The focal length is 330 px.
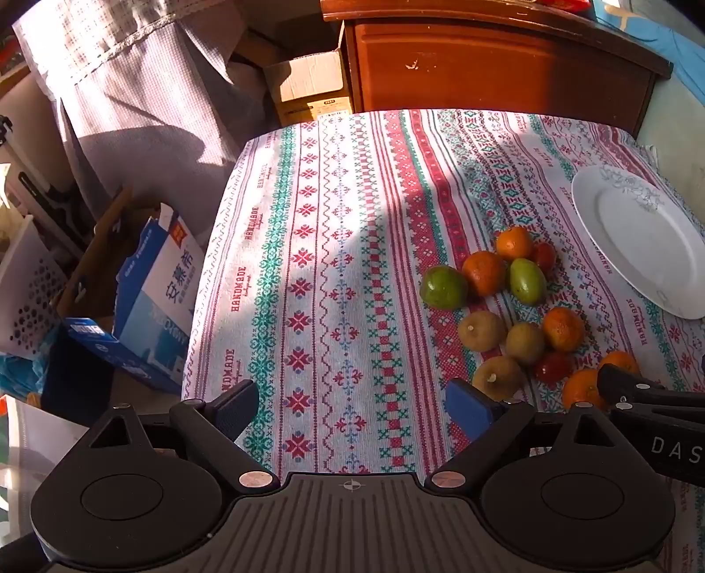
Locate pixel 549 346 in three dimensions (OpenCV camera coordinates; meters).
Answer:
(0.127, 0.027, 0.187)

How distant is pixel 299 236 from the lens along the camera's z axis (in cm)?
26.9

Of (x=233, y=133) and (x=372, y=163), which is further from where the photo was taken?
(x=233, y=133)

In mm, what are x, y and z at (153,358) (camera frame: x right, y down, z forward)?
(-300, 80, 422)

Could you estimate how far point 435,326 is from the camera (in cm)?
21.7

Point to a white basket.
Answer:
(26, 291)

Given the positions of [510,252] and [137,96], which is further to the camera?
[137,96]

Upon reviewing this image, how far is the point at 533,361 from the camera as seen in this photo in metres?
0.180

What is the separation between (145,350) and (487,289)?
443 millimetres

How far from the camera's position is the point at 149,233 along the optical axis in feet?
1.292

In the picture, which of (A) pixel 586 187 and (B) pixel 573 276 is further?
(A) pixel 586 187

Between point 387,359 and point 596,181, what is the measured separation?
304 millimetres

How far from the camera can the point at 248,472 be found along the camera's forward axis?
0.206 feet

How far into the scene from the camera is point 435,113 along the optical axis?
33.9cm

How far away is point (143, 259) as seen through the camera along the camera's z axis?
15.33 inches

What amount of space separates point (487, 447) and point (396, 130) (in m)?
0.361

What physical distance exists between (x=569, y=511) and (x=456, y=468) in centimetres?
2.8

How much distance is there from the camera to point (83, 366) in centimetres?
48.6
